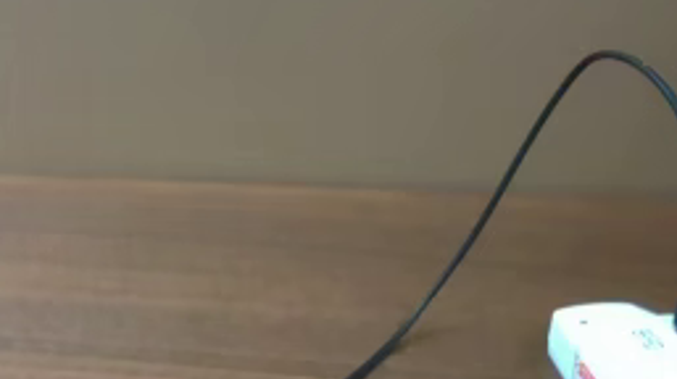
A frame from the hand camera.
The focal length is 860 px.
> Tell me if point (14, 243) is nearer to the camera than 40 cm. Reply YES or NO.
NO
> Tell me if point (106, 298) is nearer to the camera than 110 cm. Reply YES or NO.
YES
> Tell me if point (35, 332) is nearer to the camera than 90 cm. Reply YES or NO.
YES
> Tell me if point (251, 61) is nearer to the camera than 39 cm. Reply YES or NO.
NO
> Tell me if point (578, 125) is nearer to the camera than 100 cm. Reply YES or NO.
YES
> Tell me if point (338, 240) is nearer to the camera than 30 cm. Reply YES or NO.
NO
